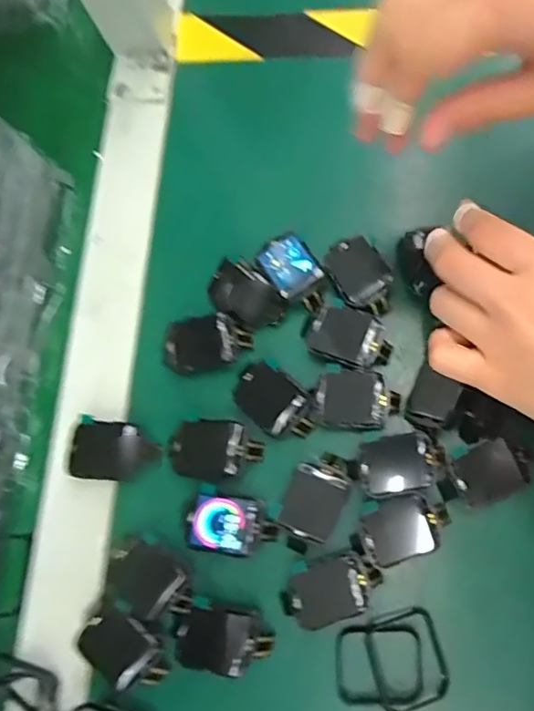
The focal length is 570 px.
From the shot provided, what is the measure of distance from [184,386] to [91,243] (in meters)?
0.116

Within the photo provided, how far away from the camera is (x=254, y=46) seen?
0.406 meters

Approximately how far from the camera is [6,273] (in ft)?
1.211

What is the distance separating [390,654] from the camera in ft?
0.976

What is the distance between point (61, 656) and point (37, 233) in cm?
25.0

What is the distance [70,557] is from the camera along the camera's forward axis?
13.31 inches

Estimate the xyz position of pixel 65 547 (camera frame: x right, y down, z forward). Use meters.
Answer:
(-0.106, 0.108, 0.337)

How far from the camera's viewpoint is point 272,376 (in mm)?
324

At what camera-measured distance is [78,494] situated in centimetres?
33.5

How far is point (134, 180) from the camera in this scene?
1.311ft

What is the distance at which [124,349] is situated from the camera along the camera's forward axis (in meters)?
0.368

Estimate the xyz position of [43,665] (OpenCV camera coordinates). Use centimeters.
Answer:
(-11.4, 16.8, 32.7)

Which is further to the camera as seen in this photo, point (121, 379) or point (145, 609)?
point (121, 379)

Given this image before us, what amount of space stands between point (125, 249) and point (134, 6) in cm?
15.0

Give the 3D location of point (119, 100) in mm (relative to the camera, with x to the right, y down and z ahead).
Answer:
(-94, -175, 416)

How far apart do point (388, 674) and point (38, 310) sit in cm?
29.9

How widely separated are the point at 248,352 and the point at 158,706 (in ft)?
0.650

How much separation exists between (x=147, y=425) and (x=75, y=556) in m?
0.082

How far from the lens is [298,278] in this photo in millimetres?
335
